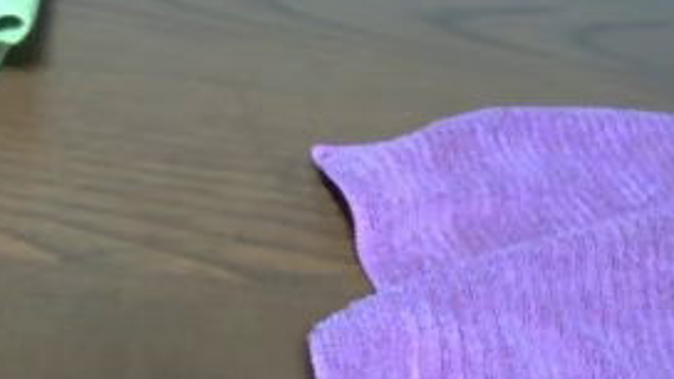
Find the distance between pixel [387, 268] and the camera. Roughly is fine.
34 cm
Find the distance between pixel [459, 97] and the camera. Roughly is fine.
47 cm
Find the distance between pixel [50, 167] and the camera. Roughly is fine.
35 cm
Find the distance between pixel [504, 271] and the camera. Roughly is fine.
36 cm
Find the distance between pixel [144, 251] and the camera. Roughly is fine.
32 cm
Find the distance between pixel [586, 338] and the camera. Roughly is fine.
34 cm
